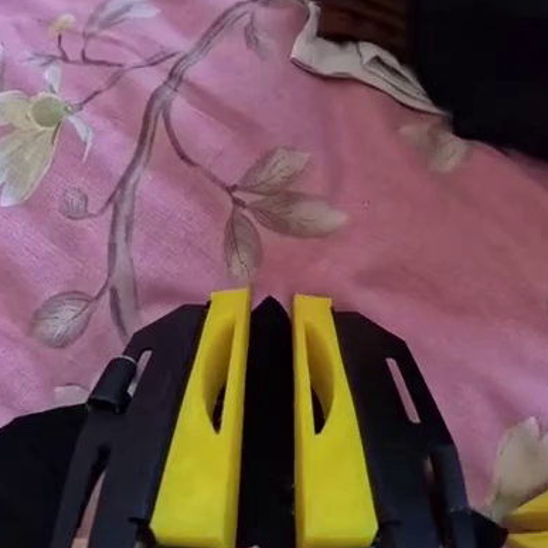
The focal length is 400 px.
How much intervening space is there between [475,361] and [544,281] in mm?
53

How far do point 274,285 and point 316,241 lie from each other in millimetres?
26

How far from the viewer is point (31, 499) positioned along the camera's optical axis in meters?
0.13

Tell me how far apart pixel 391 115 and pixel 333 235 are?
0.07 meters

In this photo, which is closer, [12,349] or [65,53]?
[12,349]

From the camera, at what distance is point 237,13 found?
19.6 centimetres

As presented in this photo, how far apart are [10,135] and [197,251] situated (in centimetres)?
12.0

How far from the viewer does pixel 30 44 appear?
193 mm

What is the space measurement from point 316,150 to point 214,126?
4.9 centimetres

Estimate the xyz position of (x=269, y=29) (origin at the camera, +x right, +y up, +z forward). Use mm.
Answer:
(-2, 132, 194)

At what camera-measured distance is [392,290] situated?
16.2 centimetres

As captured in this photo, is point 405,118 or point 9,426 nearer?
point 9,426

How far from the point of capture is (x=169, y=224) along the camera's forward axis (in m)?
0.17

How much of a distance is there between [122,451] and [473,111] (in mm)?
202

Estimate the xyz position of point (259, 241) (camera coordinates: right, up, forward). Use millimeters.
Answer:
(-6, 14, 169)

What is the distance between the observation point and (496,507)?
13.7 centimetres

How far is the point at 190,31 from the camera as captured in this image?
0.19 meters

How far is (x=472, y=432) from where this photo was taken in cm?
14.5

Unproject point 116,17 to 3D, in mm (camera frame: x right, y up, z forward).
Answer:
(-92, 151, 197)

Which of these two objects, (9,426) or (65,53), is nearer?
(9,426)

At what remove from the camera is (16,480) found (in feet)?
0.45
